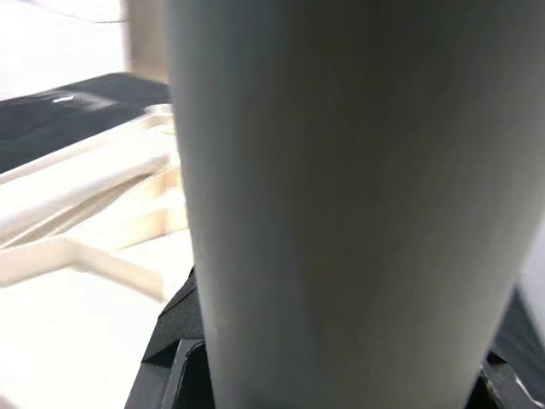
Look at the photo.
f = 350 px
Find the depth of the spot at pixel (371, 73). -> Close to 44 mm.
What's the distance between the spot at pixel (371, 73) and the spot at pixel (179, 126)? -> They're about 30 mm apart.
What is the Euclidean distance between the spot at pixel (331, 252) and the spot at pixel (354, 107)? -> About 21 mm.
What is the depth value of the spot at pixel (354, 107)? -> Estimated at 46 mm.
